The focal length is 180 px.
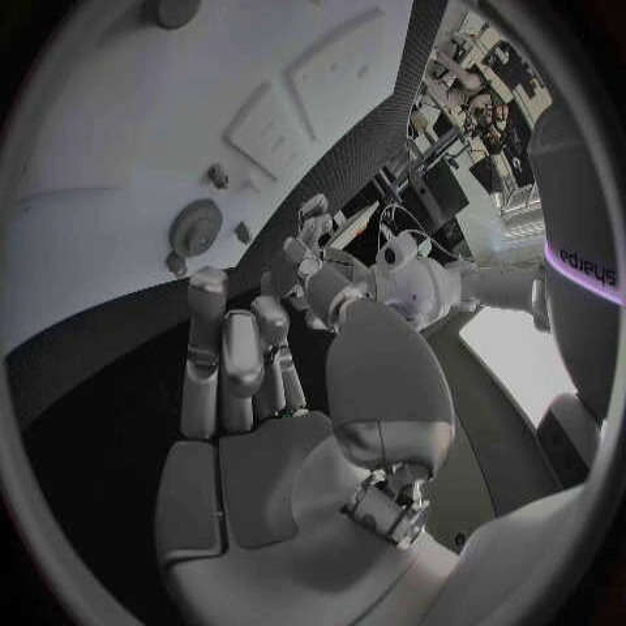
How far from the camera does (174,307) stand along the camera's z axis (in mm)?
245

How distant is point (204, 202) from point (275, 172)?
0.306 ft

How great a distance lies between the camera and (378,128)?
265 mm

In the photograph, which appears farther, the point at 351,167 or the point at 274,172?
the point at 351,167

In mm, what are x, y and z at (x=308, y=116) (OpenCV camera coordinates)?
(0, -166, 142)

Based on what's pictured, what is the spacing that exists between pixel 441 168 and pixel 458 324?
1.701 metres

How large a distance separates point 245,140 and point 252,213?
0.122 metres

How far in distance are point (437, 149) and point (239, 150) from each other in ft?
4.457

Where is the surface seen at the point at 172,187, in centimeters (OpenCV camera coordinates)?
(-11.0, -8.1, 10.2)

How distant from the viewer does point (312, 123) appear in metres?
0.156

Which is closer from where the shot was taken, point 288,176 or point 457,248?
point 288,176

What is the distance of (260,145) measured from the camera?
0.439 ft

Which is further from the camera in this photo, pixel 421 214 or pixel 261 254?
pixel 421 214

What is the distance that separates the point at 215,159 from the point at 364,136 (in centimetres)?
29.0

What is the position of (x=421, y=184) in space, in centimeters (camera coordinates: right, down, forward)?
(73.6, -66.8, 88.9)

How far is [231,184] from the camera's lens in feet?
0.515

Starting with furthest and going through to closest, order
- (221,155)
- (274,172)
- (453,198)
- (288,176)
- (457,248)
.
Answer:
(457,248) → (453,198) → (288,176) → (274,172) → (221,155)

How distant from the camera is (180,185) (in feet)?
0.352

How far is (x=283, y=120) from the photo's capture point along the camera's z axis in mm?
126

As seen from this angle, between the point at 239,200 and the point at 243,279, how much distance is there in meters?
0.277

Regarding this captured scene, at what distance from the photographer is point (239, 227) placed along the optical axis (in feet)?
0.750

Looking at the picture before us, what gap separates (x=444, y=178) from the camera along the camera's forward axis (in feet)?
2.705

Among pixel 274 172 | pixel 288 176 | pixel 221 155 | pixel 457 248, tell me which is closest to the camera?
pixel 221 155
